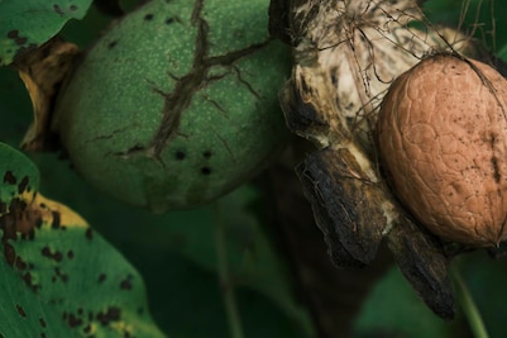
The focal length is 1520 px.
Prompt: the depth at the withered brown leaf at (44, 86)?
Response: It's 33.4 centimeters away.

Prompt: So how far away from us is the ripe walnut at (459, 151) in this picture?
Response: Close to 30.4 centimeters.

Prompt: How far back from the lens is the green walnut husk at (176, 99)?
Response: Around 32.2 centimeters.

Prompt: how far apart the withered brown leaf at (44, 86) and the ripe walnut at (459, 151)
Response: I'd say 9.5 centimeters.

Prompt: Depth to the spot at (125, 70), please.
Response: The spot at (125, 70) sits about 32.4 centimeters away.

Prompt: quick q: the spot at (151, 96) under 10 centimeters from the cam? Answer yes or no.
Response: No

